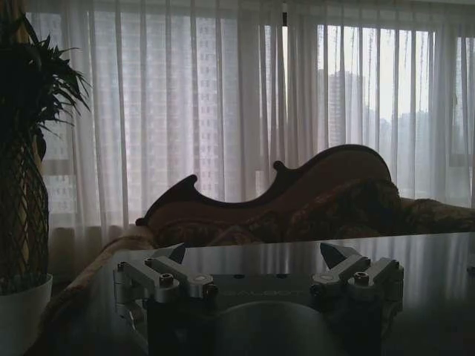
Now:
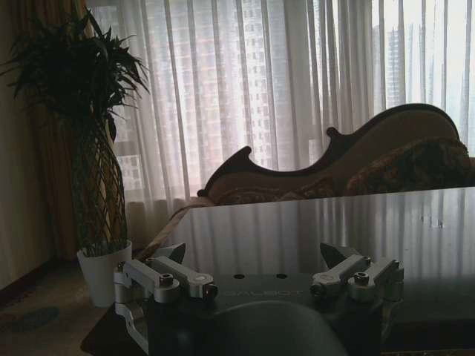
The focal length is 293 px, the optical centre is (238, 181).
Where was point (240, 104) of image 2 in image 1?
[190, 129]
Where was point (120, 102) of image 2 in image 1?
[53, 117]
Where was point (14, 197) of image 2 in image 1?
out of view
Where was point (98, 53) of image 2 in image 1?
[30, 61]
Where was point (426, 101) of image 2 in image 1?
[363, 143]
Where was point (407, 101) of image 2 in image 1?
[346, 141]
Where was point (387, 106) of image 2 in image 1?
[330, 145]
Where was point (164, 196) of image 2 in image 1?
[99, 223]
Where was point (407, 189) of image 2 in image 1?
[349, 228]
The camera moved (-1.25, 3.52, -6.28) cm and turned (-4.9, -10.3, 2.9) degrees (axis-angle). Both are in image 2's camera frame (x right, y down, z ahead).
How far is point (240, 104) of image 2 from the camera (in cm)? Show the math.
In image 1: (190, 129)
Lens distortion: small
Corrected for the turn = (190, 129) rotated by (4.9, 10.3, -2.9) degrees = (239, 105)
Shift in x = 239 - 240 = -1 px, too small to triangulate
Depth by eye: about 237.4 cm
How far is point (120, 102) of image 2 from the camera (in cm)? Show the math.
In image 1: (53, 117)
Lens distortion: small
Corrected for the turn = (53, 117) rotated by (4.9, 10.3, -2.9) degrees = (114, 105)
Shift in x = 114 - 120 = -6 px, too small to triangulate
Depth by eye: about 177.4 cm
